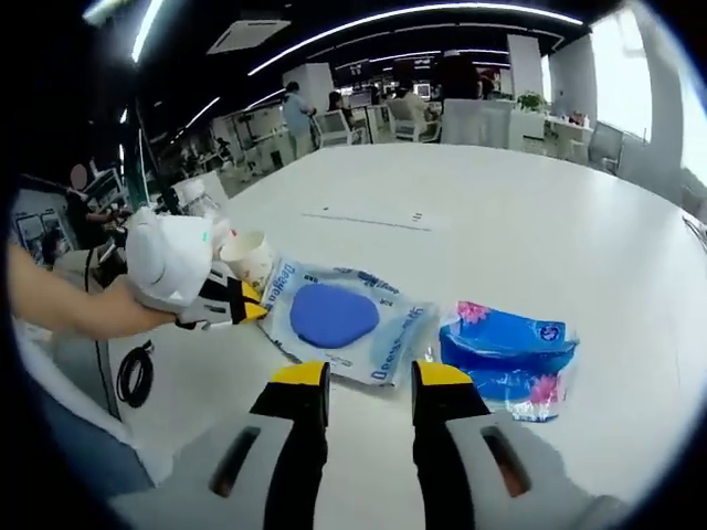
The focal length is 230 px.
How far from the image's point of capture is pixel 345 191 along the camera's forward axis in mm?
546

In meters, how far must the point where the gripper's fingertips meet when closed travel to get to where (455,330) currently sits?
0.09

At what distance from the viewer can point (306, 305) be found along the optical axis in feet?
0.87

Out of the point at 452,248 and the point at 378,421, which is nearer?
the point at 378,421

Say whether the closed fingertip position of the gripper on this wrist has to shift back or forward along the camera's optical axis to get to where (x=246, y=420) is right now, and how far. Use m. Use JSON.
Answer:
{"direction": "back", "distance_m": 0.075}

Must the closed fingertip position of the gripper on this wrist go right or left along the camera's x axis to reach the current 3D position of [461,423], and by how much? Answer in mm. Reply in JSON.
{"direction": "right", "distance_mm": 20}

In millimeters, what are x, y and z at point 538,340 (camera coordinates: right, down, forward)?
(171, 81, 172)

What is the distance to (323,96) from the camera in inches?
178.11

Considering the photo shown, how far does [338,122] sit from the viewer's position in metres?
2.59

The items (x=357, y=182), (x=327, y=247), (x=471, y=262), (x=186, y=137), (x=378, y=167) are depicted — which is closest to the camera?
(x=471, y=262)

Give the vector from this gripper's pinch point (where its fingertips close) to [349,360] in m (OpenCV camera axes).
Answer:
(-0.026, 0.043, 0.080)

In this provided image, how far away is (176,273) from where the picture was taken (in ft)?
0.39

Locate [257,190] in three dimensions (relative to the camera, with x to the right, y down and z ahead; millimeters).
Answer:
(-381, -241, 743)

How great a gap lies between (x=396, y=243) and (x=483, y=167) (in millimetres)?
412

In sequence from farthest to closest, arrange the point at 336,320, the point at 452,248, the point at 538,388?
1. the point at 452,248
2. the point at 336,320
3. the point at 538,388

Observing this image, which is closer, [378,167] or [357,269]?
[357,269]

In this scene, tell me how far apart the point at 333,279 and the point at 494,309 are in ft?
0.64

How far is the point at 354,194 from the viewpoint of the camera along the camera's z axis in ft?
1.70

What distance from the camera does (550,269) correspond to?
0.785 feet

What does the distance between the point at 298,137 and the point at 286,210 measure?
335.6 centimetres

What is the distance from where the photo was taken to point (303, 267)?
0.32 m

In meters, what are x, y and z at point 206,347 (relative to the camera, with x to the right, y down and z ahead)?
(-0.217, 0.122, 0.246)

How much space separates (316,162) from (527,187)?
2.433 feet

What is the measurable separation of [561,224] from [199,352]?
0.61m

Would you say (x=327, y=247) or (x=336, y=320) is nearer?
(x=336, y=320)

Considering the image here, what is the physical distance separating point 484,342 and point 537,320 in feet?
0.28

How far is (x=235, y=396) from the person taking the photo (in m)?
0.19
